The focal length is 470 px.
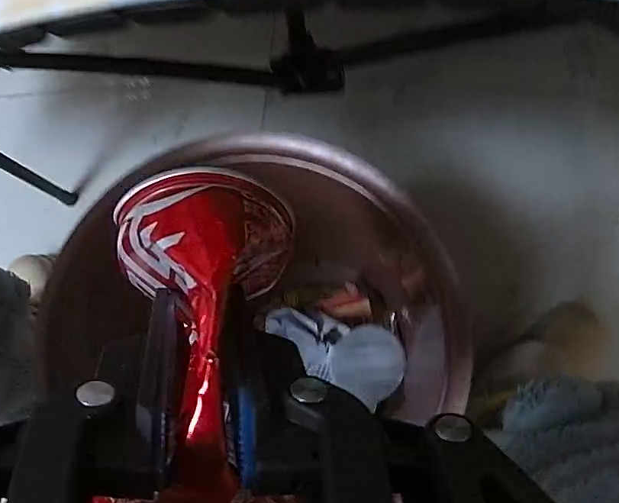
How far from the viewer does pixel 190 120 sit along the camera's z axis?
653mm

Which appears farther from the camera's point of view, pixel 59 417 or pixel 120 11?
pixel 120 11

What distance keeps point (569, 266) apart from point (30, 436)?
2.025ft

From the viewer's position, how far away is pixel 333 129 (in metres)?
0.619

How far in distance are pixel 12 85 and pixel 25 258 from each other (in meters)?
0.395

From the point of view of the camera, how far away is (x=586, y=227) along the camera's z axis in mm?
546

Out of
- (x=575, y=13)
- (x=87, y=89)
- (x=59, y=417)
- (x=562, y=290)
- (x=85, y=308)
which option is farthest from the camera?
(x=87, y=89)

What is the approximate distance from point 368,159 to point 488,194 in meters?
0.167

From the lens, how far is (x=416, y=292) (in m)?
0.283

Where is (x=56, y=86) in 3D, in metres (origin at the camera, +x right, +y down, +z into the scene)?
(-0.440, -0.289, 0.707)

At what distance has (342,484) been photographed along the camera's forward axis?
2.48 inches

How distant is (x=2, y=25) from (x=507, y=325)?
0.580 meters

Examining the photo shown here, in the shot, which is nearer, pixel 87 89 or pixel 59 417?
pixel 59 417

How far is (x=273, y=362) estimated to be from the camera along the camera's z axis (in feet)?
0.296

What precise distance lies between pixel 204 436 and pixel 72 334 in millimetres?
240

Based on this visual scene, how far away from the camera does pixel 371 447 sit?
71 mm

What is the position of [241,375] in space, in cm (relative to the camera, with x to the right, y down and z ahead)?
(-1.2, 2.3, 8.4)

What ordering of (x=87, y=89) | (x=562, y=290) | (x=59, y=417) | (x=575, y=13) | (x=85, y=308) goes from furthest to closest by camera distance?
1. (x=87, y=89)
2. (x=562, y=290)
3. (x=85, y=308)
4. (x=575, y=13)
5. (x=59, y=417)

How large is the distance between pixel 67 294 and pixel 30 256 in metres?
0.400

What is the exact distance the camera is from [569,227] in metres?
0.551

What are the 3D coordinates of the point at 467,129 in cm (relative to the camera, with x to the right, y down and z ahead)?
(21.8, -15.4, 59.4)

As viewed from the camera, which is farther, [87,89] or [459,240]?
[87,89]

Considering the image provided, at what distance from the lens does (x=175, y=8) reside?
0.112 metres
